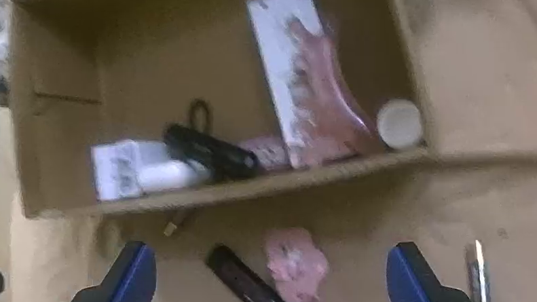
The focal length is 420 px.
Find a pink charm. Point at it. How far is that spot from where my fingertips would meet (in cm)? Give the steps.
Where the fingertips would meet: at (277, 257), depth ≈ 12.9 cm
Pink charm: at (297, 267), depth ≈ 24.9 cm
Forward = object depth - fingertip depth = 24.9 - 12.9 = 12.0 cm
Right of the fingertips ≈ 1.3 cm
Down from the fingertips ≈ 4.0 cm
Distance = sqrt(forward^2 + right^2 + down^2) = sqrt(12.0^2 + 1.3^2 + 4.0^2) = 12.7 cm
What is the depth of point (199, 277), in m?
0.288
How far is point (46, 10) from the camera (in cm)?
31.2
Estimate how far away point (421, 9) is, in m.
0.275
